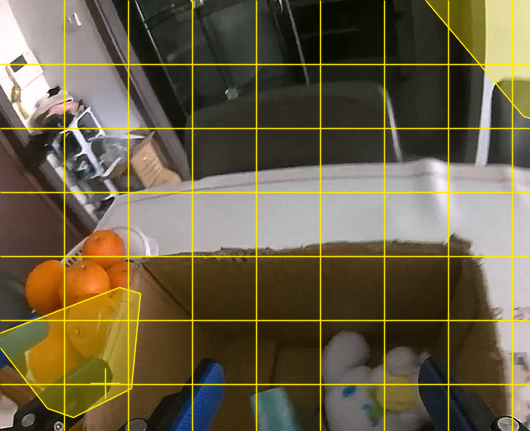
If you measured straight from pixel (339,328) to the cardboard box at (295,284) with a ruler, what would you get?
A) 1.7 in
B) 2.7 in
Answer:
B)
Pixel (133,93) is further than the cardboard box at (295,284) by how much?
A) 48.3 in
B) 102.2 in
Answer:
A)
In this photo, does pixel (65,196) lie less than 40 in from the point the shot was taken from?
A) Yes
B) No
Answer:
B)
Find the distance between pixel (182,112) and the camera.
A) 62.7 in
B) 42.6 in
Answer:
A)
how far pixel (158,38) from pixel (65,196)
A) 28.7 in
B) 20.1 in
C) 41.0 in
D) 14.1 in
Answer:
C)
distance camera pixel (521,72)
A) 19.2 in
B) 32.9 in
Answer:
B)
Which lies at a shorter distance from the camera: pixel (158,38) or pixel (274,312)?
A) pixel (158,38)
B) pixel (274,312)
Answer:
B)
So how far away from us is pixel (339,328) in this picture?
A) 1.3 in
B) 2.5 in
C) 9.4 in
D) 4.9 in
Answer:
C)
